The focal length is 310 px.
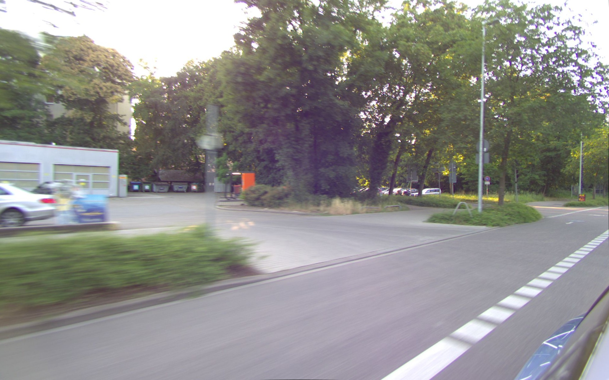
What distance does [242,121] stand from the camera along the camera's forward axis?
63.6ft

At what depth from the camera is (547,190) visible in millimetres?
51594

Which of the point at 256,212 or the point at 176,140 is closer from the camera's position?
the point at 256,212

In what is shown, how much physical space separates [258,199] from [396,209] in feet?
27.0

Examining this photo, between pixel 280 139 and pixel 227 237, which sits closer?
pixel 227 237

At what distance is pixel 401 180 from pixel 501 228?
62.4 meters

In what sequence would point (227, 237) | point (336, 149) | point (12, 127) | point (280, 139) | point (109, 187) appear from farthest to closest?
1. point (12, 127)
2. point (109, 187)
3. point (336, 149)
4. point (280, 139)
5. point (227, 237)

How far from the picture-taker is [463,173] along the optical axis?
52.8 meters

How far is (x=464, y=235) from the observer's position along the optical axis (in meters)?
10.2

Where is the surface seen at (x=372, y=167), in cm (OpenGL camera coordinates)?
(530, 134, -2313)

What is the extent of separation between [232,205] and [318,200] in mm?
5226

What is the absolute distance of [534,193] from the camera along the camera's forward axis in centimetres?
4204

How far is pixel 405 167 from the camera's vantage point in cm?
3172

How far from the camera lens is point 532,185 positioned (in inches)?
1891

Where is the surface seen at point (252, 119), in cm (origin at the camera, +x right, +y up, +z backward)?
(-275, 367, -1792)

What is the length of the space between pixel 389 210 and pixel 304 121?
22.4 feet

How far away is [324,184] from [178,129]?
2929 cm

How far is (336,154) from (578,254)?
46.2 ft

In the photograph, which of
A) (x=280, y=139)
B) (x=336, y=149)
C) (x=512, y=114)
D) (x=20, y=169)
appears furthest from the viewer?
(x=20, y=169)

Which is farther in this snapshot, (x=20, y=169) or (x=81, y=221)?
(x=20, y=169)

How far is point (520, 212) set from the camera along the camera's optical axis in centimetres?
1494

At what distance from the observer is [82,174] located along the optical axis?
27.0m

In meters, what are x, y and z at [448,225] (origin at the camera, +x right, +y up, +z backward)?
(5.64, -1.44, -12.04)
